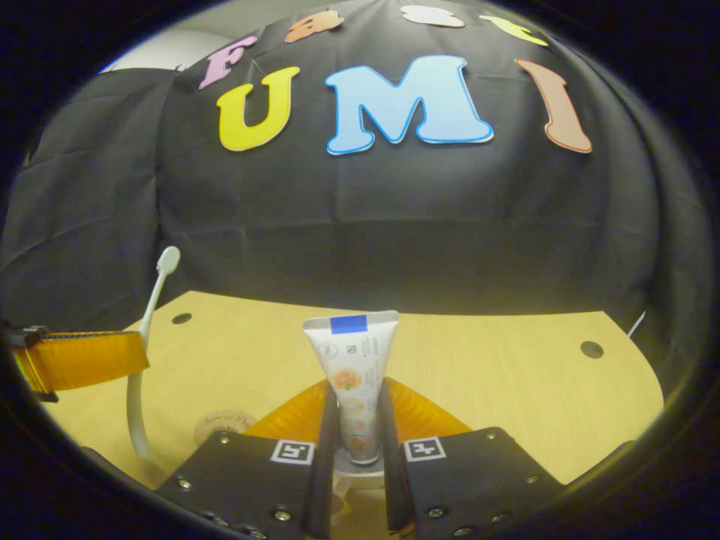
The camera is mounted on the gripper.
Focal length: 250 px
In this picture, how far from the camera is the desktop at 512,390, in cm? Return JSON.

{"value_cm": 22.0}

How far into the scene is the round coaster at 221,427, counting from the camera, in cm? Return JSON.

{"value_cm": 18.2}

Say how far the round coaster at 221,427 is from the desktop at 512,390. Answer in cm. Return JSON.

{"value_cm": 35.5}

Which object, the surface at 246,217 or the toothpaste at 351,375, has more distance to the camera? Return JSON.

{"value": "surface at 246,217"}

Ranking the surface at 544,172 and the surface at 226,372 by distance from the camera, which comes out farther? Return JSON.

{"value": "surface at 544,172"}

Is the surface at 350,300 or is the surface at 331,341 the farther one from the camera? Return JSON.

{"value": "surface at 350,300"}

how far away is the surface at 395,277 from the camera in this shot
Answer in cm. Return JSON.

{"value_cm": 49.5}

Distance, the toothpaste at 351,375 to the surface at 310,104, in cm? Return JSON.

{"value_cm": 62.0}

